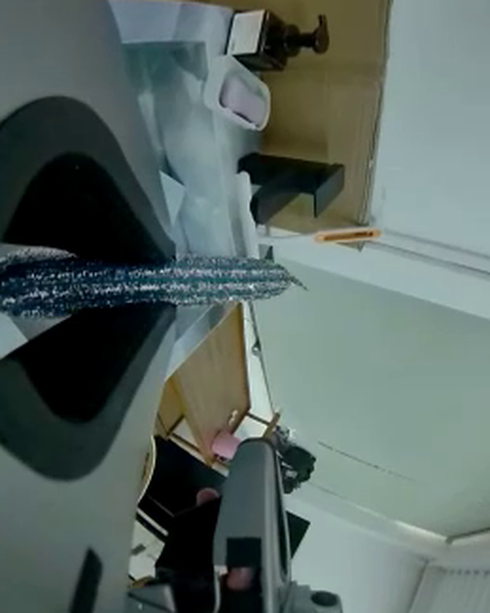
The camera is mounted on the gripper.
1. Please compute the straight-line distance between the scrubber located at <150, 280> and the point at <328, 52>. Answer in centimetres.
44.6 cm
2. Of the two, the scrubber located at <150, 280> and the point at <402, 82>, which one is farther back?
the point at <402, 82>
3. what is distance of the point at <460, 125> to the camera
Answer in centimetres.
29.1 cm
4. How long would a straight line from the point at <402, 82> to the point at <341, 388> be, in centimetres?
127.2 cm
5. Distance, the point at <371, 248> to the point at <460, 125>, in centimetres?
27.3 cm
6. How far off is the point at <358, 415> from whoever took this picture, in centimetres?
140.0 cm
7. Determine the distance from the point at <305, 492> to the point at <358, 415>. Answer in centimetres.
253.3 cm
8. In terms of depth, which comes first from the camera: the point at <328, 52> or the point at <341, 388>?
the point at <328, 52>
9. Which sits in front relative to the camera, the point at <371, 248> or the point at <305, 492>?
the point at <371, 248>
